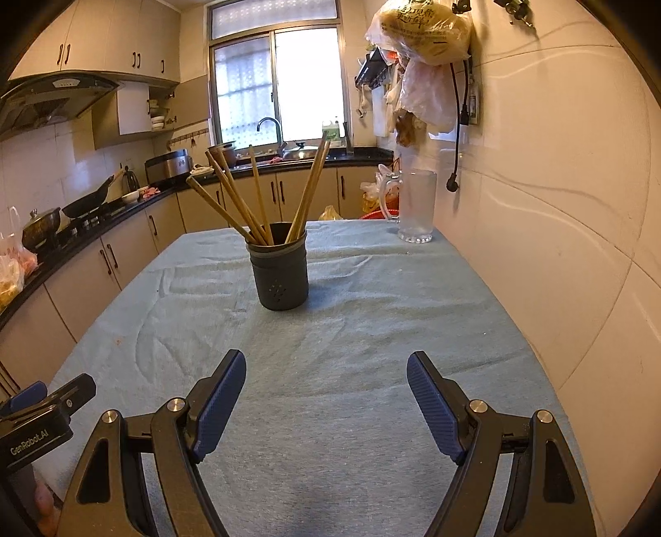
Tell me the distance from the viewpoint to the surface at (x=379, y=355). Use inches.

10.6 in.

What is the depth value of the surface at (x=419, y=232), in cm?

51.1 cm.

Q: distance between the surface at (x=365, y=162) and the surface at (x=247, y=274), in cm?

121.9 cm.

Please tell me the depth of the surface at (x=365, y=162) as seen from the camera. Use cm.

135.7 cm.

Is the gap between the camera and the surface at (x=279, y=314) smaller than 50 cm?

Yes.

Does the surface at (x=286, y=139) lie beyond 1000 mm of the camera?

Yes.

